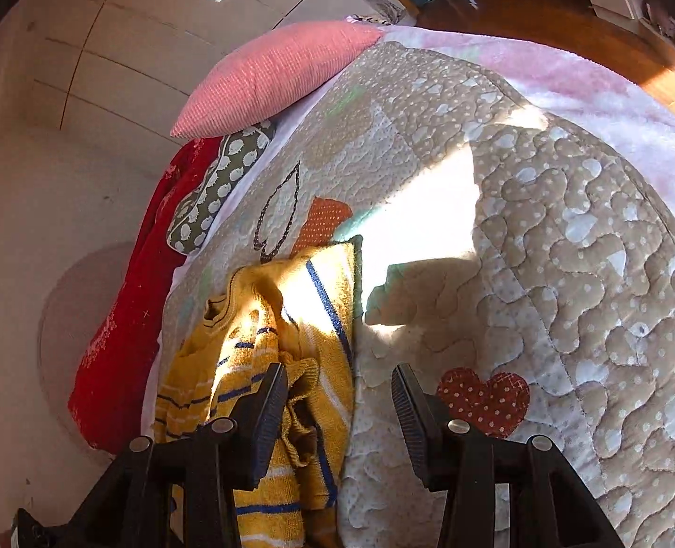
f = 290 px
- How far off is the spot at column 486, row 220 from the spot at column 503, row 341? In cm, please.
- ~6.4 cm
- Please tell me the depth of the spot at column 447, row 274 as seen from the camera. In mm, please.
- About 146 mm from the camera.
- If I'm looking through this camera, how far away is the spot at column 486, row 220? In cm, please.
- 13.7 cm.
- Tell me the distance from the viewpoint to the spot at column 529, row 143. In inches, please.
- Close to 5.0 in.
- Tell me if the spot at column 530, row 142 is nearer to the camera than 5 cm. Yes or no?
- No.
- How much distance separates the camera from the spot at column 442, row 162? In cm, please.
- About 17.2 cm from the camera.
